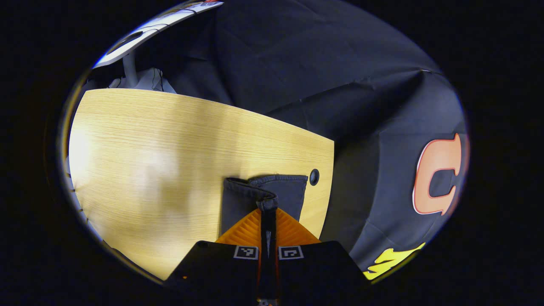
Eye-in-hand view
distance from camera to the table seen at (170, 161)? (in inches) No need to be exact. 7
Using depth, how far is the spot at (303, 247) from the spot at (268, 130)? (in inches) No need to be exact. 10
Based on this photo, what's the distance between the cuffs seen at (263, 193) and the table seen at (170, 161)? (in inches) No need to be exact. 6
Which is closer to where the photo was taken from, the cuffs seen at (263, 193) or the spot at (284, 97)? cuffs seen at (263, 193)
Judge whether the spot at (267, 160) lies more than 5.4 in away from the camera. yes
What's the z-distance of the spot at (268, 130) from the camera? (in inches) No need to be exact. 11
